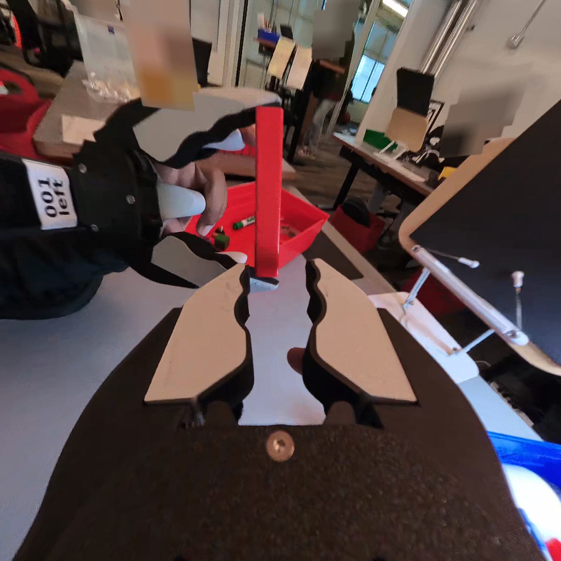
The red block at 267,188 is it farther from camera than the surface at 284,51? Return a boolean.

false

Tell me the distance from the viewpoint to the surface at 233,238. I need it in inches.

Somewhere near 23.0 in.

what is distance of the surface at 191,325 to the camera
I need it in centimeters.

Estimated at 8.5 cm.

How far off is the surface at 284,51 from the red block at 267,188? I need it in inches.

The distance is about 129.9 in.

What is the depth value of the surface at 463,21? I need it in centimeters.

Looks like 347.0 cm.

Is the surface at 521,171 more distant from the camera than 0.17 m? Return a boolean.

true

